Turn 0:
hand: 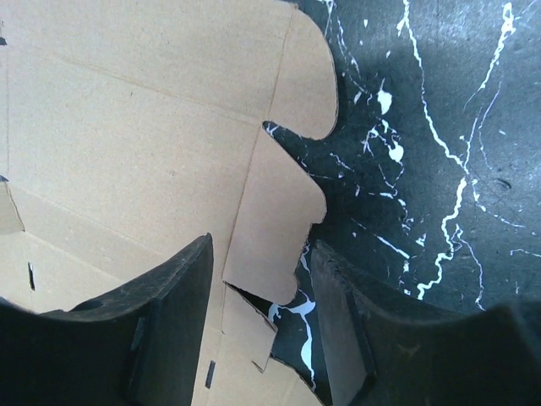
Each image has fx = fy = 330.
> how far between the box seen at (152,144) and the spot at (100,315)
5.2 inches.
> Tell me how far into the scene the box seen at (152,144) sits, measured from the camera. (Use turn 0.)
7.1 inches.
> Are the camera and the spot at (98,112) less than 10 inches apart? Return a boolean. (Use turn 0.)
True
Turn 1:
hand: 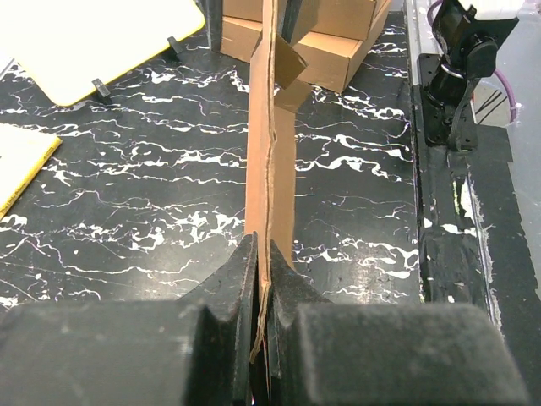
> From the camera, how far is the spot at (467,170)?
17.6 inches.
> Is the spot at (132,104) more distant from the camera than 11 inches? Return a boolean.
True
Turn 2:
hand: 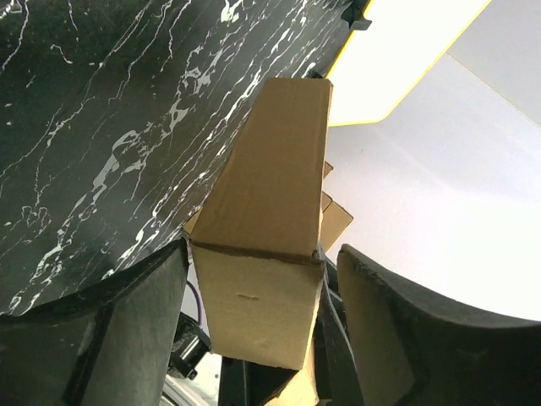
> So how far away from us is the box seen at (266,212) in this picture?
5.3 inches.
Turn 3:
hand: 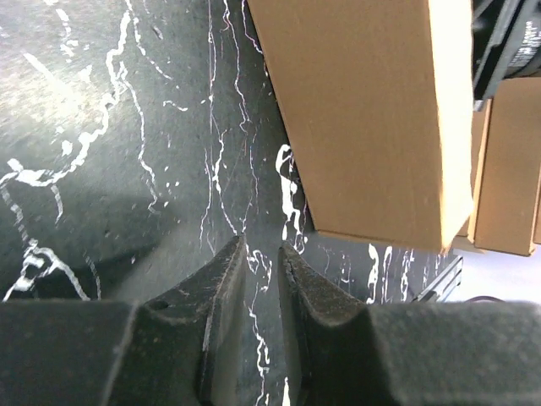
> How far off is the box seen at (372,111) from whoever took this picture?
6.7 inches.
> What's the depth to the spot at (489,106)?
17.3 inches.
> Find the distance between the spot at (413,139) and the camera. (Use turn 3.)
6.5 inches.
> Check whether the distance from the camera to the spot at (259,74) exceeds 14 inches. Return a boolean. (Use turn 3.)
False
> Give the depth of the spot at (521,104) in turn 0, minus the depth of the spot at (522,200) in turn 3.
-11.8 inches.
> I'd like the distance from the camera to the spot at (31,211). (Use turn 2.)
7.4 inches.
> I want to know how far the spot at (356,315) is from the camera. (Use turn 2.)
4.6 inches.
